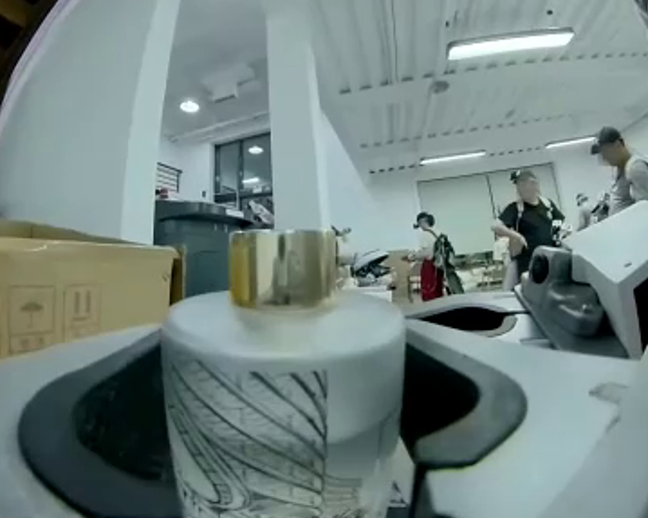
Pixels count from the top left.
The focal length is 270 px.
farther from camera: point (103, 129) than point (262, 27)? nope
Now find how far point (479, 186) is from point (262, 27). 5.20 m
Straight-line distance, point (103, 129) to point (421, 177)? 5.75 m
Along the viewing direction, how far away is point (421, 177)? 5.45 m
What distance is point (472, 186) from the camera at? 5.30 m
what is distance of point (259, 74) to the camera 4.86 m
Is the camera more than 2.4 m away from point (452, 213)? yep
